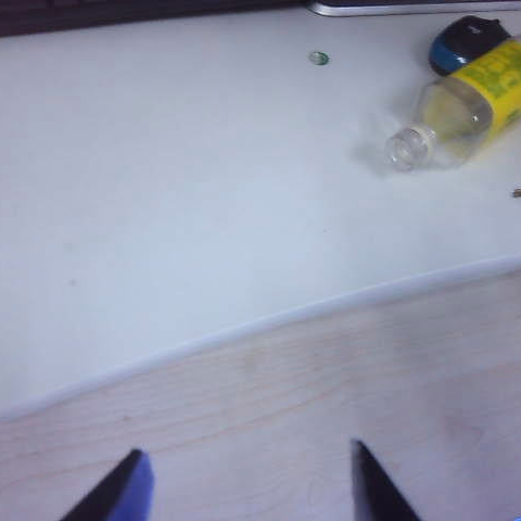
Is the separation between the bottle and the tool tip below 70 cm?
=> yep
